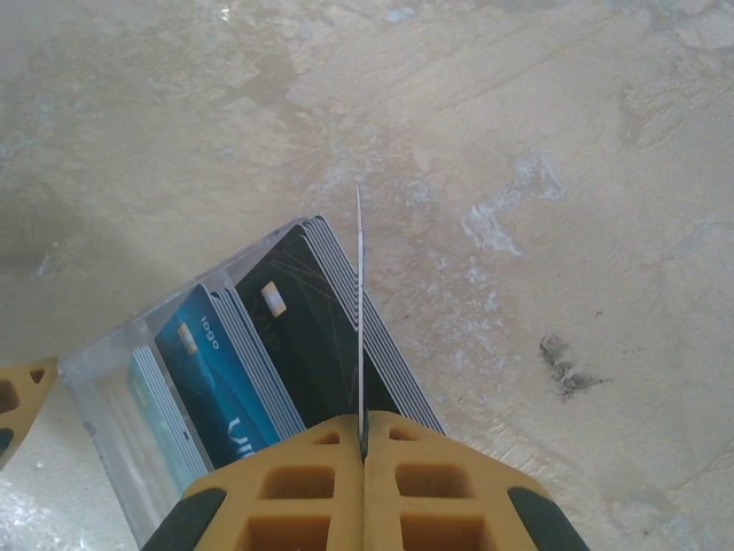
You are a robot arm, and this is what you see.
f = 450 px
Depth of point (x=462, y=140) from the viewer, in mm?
Around 227 millimetres.
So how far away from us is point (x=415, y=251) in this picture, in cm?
Around 21 centimetres.
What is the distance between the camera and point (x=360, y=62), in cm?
Around 23 centimetres.
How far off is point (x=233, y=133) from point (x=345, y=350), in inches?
Around 6 inches.
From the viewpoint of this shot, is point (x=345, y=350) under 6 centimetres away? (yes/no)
No.
